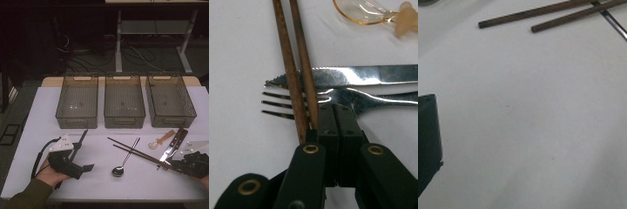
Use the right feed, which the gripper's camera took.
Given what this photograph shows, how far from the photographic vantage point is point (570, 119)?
16.4 centimetres

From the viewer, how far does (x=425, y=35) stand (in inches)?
7.60

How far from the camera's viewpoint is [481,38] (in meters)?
0.196

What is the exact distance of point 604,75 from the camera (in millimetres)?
186

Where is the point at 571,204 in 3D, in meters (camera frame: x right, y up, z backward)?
(0.024, -0.047, -0.136)

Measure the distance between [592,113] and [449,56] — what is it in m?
0.096

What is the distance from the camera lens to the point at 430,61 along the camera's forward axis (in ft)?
0.593

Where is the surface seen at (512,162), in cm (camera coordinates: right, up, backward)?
(-0.4, -2.9, -14.6)

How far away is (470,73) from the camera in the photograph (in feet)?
0.583

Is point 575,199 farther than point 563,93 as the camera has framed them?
No

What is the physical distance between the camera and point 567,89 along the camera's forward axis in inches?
6.94

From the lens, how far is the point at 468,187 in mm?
138

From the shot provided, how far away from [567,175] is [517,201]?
0.028m

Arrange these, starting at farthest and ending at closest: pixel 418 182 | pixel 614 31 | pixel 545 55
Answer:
pixel 614 31 > pixel 545 55 > pixel 418 182

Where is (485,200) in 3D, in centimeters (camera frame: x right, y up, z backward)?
(-1.7, -4.4, -13.5)

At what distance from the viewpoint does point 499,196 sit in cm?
13.6

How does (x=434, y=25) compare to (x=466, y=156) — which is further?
(x=434, y=25)

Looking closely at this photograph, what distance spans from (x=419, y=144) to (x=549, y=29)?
0.154m

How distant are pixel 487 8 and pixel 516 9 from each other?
22 mm

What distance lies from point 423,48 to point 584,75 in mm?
105

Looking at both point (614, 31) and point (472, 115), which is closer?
point (472, 115)

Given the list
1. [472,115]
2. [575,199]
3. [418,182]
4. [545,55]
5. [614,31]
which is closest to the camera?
[418,182]
